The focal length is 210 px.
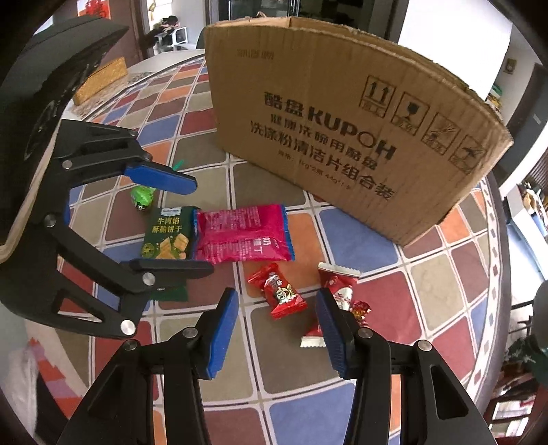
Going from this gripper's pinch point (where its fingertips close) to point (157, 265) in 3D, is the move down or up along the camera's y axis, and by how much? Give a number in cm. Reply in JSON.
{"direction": "up", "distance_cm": 2.1}

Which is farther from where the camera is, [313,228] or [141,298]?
[313,228]

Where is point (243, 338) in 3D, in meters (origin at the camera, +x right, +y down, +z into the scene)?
(-0.024, 0.075, 0.140)

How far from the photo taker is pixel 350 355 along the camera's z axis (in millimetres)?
64

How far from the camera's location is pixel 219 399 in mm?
115

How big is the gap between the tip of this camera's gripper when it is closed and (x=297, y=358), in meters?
0.055

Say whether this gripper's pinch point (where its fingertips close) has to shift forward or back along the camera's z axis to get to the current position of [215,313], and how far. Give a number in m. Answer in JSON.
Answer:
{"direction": "back", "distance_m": 0.043}

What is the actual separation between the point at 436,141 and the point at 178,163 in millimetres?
241

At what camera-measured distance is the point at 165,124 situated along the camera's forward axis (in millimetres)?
264

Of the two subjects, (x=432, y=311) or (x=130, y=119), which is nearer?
(x=432, y=311)

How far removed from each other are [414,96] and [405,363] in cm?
12.6

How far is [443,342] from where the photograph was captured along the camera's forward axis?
0.135m

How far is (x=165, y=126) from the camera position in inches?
10.26

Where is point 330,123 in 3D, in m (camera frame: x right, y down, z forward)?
(0.036, -0.076, 0.125)

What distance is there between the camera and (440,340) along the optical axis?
0.447ft

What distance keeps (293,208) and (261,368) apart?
5.45 inches

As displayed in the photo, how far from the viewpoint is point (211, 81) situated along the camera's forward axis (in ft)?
0.477

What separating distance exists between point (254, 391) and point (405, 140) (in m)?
0.194

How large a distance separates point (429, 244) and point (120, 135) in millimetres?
296

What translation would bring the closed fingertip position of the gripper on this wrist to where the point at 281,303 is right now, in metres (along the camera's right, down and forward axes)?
(0.002, 0.009, 0.008)

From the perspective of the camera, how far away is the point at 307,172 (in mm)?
179

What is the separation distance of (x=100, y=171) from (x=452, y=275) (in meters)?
0.319

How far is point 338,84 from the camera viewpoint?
0.097 metres

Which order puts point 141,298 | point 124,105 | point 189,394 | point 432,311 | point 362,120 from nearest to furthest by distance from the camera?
1. point 189,394
2. point 141,298
3. point 362,120
4. point 432,311
5. point 124,105

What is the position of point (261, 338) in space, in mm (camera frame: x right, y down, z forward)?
(-11, 75, 140)

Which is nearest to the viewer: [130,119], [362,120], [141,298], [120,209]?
[141,298]

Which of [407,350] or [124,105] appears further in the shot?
[124,105]
